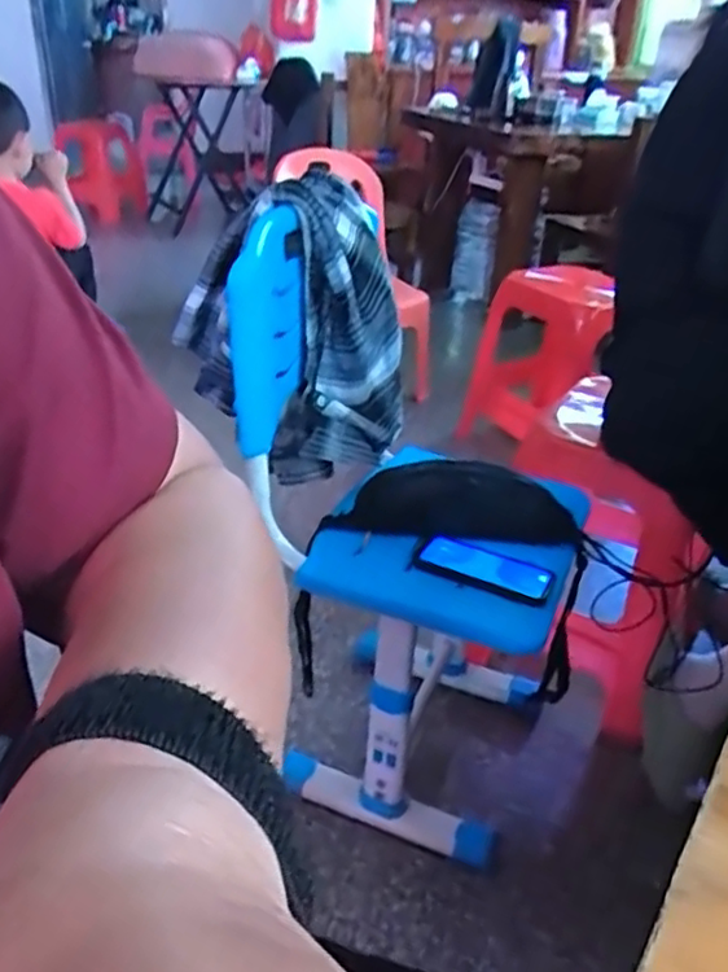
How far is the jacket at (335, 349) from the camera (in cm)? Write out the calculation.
Opposite edges: (308, 169), (306, 482)
Physical size ≈ 41.1 cm
Size in pixels = √((308 − 306)² + (482 − 169)²) = 313 px
Focal length ≈ 780 px
Distance = focal length × physical size / size in pixels = 780 × 41.1 / 313 = 102.4 cm
